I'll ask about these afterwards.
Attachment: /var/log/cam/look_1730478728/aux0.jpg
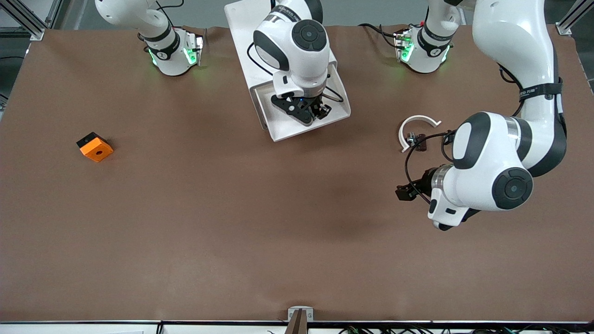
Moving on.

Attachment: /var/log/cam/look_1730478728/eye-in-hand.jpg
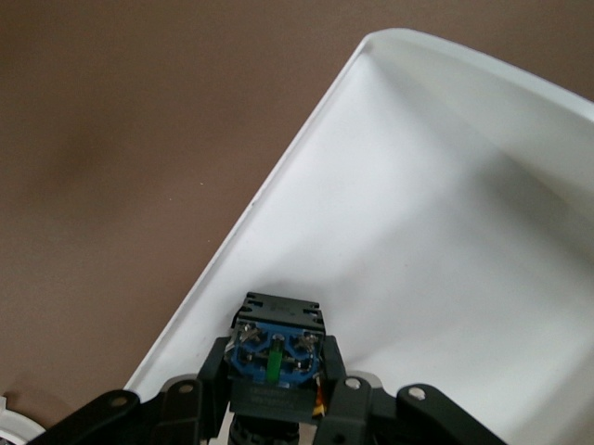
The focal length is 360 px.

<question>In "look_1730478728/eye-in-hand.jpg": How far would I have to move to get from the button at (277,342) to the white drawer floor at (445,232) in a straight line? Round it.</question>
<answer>around 0.09 m</answer>
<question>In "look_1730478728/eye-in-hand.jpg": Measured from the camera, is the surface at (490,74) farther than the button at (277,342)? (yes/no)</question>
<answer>no</answer>
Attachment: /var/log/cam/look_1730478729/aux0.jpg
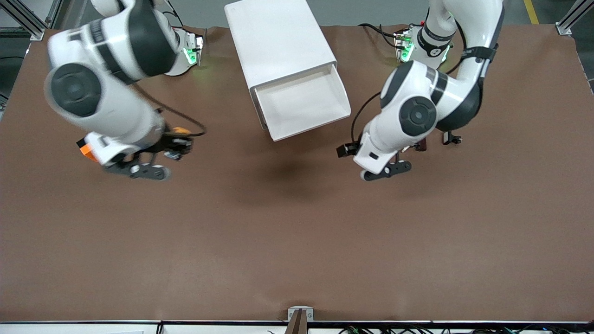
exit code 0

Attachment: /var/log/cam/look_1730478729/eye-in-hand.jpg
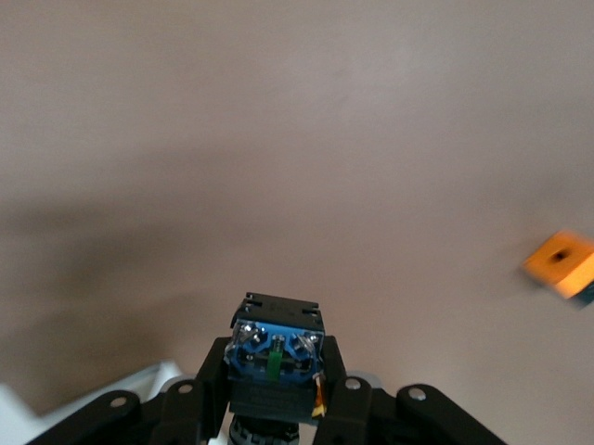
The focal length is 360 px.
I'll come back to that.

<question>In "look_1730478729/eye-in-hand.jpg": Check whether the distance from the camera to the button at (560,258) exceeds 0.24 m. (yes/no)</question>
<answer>yes</answer>
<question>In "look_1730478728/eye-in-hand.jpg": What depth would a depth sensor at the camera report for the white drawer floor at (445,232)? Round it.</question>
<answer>around 0.16 m</answer>
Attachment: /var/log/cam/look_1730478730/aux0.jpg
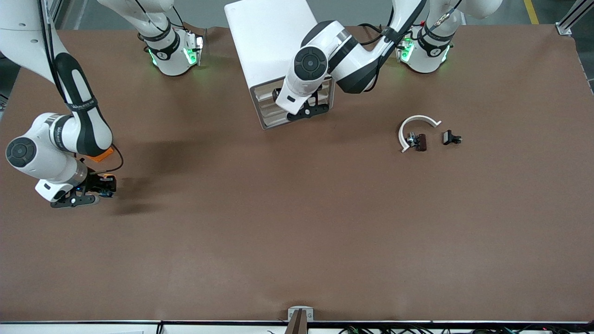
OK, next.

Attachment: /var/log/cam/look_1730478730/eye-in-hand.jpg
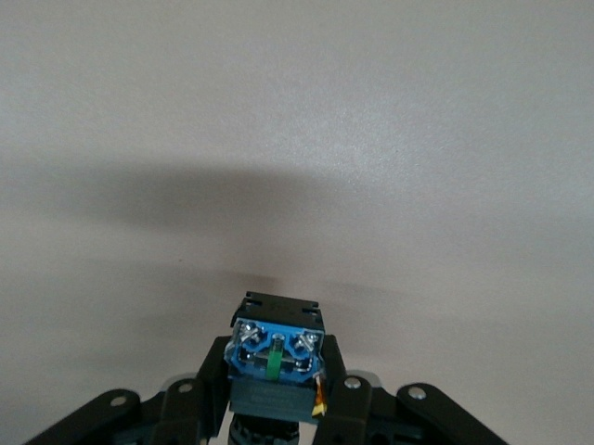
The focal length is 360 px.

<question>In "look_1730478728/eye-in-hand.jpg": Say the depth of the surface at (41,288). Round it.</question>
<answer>around 0.37 m</answer>
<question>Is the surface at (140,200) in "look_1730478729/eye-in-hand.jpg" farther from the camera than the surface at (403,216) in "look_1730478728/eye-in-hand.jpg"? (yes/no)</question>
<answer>yes</answer>
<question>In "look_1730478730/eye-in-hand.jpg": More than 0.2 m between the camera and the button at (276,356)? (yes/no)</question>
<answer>no</answer>
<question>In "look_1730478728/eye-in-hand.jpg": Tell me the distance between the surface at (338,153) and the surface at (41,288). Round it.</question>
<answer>around 0.38 m</answer>
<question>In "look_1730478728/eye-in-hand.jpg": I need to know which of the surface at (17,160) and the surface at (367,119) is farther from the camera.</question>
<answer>the surface at (17,160)</answer>
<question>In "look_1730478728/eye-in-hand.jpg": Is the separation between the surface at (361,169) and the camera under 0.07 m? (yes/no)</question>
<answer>no</answer>
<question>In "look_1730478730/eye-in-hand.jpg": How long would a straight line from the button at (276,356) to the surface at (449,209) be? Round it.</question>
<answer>around 0.12 m</answer>
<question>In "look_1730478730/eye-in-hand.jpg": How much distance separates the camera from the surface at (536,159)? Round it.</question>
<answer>around 0.19 m</answer>
